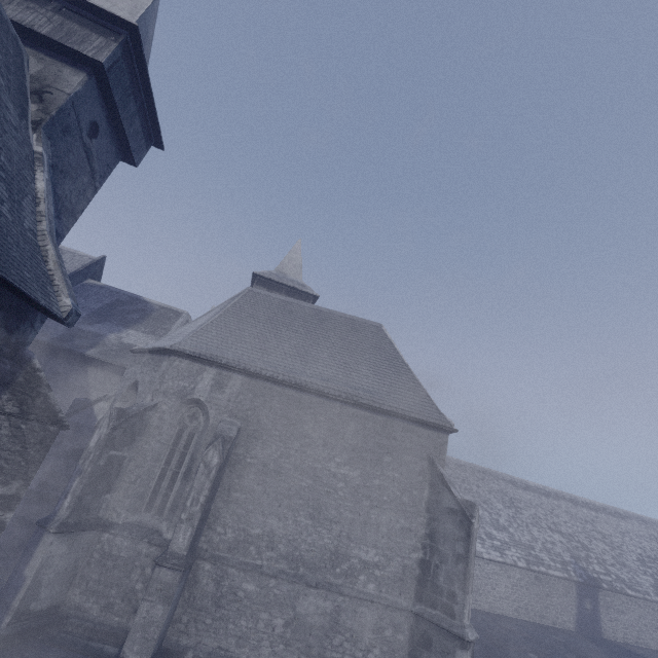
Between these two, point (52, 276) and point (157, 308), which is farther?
point (157, 308)

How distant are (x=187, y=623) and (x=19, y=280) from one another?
9.22m

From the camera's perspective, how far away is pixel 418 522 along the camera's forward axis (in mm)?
10148

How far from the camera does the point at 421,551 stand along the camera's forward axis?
32.4ft

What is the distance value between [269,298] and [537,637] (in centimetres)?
2339

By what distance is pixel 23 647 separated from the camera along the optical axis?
7.57 m

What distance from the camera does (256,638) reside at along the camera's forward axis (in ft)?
28.5

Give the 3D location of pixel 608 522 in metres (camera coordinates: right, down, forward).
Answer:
(25.52, 17.72, 30.08)

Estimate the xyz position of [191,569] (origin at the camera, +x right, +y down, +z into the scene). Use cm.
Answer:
(-378, 661, 905)

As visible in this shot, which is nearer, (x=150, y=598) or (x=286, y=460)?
(x=150, y=598)

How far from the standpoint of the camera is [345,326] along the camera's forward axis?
15133 millimetres

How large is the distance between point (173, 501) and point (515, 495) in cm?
2944

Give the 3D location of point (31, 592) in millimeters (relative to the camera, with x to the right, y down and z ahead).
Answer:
(-7103, 6294, 7852)

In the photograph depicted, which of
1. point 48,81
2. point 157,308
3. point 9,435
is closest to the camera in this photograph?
point 9,435

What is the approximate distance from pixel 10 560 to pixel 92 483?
13.9 feet

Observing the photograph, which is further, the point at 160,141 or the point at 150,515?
the point at 160,141

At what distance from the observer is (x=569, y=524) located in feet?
90.5

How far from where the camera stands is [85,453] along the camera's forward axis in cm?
913

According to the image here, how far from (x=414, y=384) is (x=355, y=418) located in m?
3.13

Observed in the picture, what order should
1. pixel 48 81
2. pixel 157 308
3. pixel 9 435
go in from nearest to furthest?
pixel 9 435, pixel 48 81, pixel 157 308

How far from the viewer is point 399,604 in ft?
30.5

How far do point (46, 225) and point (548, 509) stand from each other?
37.6 m

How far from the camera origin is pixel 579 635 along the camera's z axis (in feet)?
67.7
